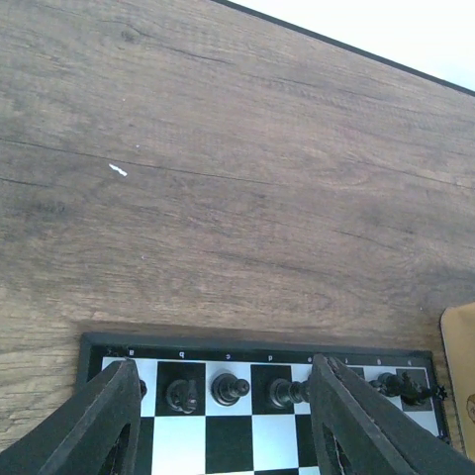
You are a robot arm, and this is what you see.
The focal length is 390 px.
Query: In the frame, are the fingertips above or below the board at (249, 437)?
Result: In the frame, the fingertips are above the board at (249, 437).
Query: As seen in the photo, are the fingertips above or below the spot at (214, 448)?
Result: The fingertips appear above the spot at (214, 448) in the photo.
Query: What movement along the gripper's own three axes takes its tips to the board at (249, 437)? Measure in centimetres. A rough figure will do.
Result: The three-part move needed to put the fingertips on the board at (249, 437) is 2 centimeters right, 14 centimeters down and 10 centimeters forward.
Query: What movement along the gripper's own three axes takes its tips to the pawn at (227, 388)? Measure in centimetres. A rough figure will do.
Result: The three-part move needed to put the fingertips on the pawn at (227, 388) is 0 centimeters right, 11 centimeters down and 11 centimeters forward.
